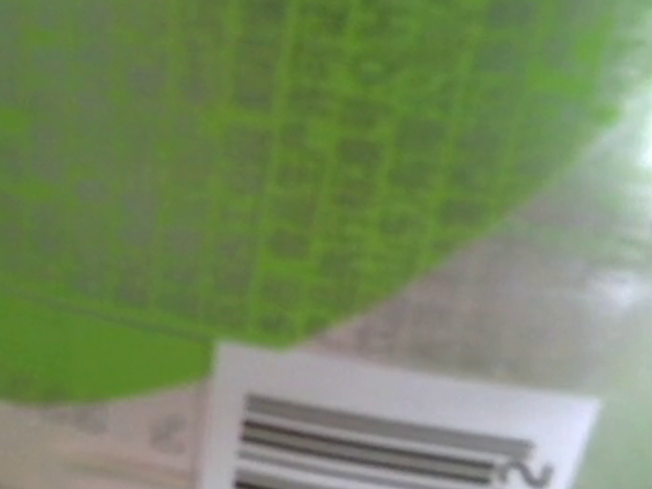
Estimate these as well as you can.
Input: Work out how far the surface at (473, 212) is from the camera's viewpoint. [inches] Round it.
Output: 2
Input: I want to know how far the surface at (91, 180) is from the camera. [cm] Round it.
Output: 5
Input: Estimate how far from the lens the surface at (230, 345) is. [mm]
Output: 49
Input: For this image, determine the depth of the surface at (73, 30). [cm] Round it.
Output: 5
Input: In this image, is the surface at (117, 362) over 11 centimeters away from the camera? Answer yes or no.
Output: no
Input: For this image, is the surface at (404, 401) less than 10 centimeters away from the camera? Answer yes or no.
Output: yes
